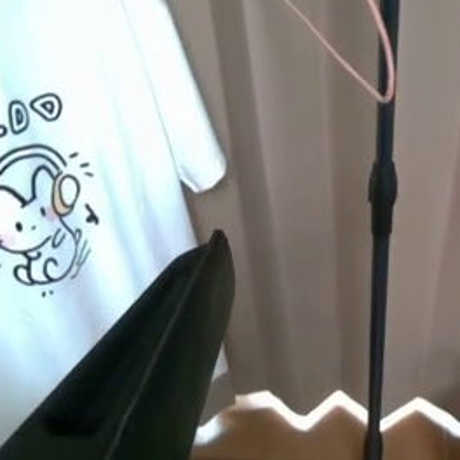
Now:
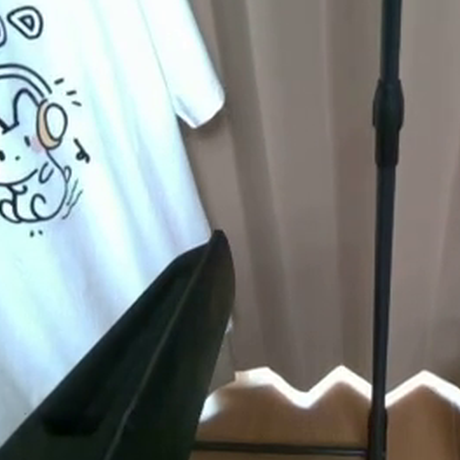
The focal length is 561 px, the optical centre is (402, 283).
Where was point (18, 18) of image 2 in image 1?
[39, 104]
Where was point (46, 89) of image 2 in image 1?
[61, 163]
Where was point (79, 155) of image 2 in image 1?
[89, 218]
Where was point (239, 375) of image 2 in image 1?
[240, 398]
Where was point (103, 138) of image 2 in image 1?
[112, 202]
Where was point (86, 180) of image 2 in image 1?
[94, 240]
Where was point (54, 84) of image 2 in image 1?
[69, 158]
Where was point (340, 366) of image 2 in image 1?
[338, 391]
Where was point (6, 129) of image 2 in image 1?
[24, 203]
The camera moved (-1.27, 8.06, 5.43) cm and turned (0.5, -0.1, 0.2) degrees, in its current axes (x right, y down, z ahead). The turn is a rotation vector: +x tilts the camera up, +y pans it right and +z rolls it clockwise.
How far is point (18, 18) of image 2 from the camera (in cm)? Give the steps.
Same point in image 1: (39, 104)
Lens distortion: too large to triangulate
Depth by eye ≈ 58.3 cm
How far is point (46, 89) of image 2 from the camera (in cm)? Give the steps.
Same point in image 1: (61, 163)
Lens distortion: too large to triangulate
Depth by eye ≈ 63.6 cm
